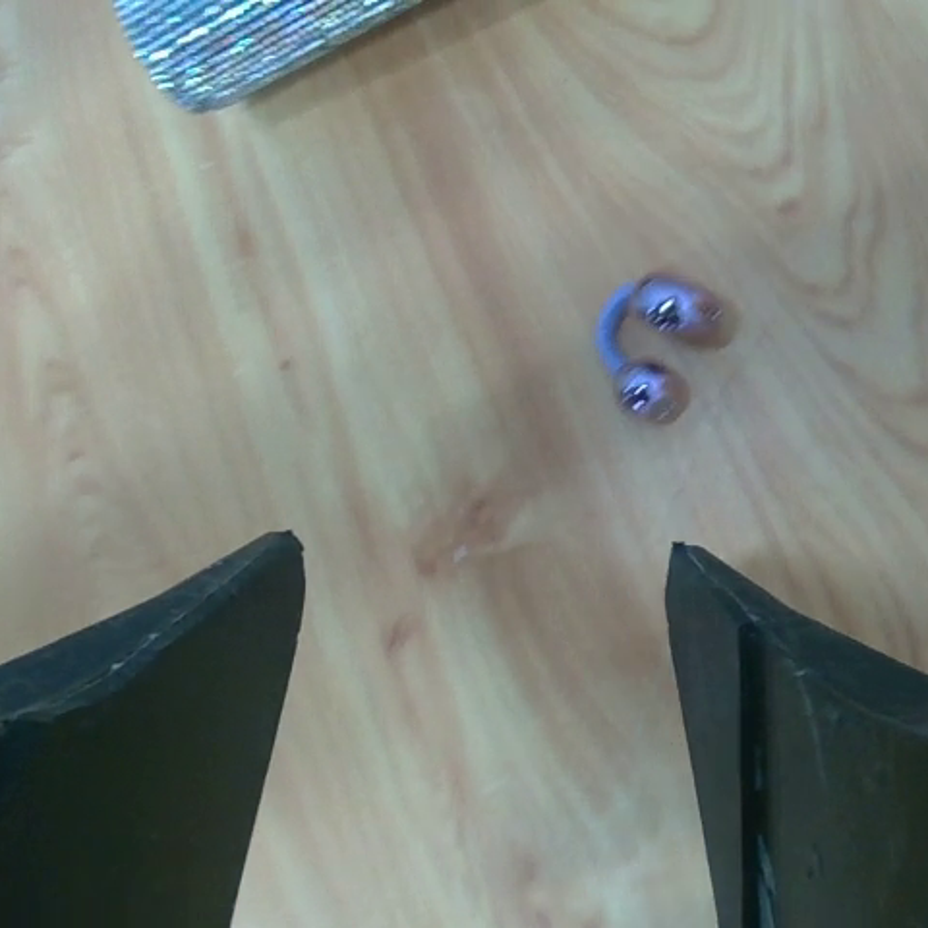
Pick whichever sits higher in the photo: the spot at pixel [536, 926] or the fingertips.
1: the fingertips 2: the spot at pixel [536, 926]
1
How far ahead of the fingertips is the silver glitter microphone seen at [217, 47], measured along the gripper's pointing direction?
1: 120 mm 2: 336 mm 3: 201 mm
1
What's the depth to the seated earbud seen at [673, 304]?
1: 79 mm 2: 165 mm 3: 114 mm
2
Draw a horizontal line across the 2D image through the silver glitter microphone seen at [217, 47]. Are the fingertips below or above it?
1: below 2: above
1
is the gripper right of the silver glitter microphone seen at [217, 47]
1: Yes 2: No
1
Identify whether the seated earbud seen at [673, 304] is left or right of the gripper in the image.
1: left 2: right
2
